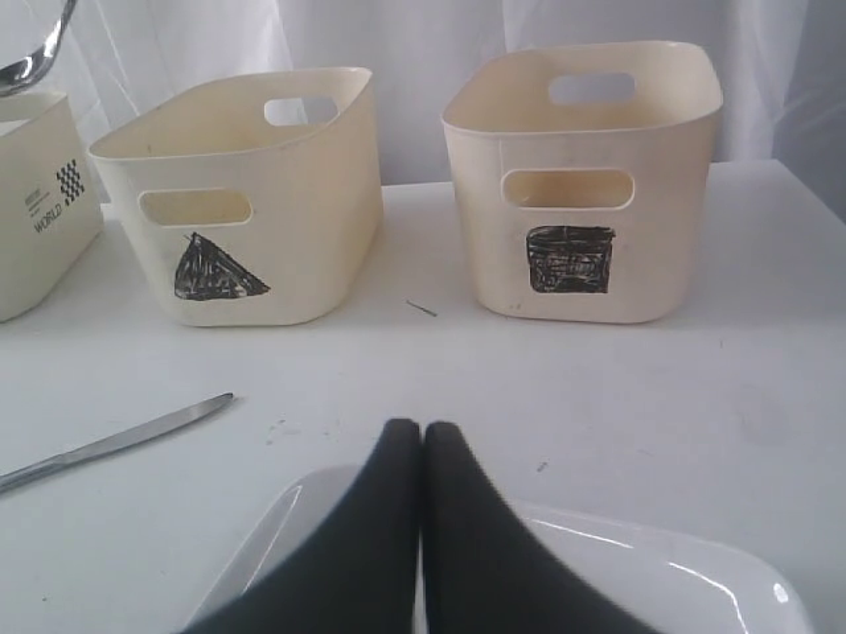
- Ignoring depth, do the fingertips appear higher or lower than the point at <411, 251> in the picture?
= lower
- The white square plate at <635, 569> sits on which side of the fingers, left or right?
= right
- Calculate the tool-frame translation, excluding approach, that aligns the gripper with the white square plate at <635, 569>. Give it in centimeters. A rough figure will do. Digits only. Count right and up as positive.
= [11, -17]
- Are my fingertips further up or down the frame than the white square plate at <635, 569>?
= up
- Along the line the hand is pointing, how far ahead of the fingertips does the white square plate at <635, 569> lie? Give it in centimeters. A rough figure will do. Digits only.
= 15
